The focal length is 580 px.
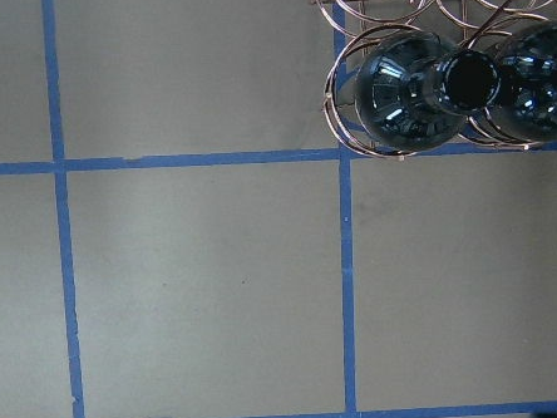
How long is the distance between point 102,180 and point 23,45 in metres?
0.128

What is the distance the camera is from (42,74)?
19.65 inches

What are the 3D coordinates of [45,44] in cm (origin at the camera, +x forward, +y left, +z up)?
(49.7, 19.5, 13.8)

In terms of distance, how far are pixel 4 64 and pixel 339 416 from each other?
422 mm

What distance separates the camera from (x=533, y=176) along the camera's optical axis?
0.501 meters

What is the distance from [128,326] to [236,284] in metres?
0.103

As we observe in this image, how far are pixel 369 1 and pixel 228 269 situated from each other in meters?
0.260

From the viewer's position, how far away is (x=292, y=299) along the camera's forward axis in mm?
516

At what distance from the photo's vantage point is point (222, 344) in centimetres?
52.1

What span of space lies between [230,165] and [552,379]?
35.3 centimetres

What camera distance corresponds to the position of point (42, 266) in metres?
0.516

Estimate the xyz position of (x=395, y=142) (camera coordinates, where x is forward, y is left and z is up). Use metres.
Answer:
(0.343, -0.070, 0.040)

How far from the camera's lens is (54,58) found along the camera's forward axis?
49.8 cm

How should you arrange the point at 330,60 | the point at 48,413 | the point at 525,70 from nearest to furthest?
the point at 525,70 < the point at 330,60 < the point at 48,413

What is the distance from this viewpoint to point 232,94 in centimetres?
49.9

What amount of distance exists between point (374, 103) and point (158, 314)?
0.291 meters

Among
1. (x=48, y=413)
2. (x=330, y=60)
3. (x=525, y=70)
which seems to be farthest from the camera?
(x=48, y=413)

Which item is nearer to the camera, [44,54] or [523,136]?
[523,136]

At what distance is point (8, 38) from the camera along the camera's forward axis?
19.54 inches

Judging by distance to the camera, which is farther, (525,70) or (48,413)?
(48,413)

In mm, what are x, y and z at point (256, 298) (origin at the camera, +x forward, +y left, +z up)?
(517, 19, -79)

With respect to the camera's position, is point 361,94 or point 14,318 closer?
point 361,94

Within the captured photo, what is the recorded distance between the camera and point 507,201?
1.652ft
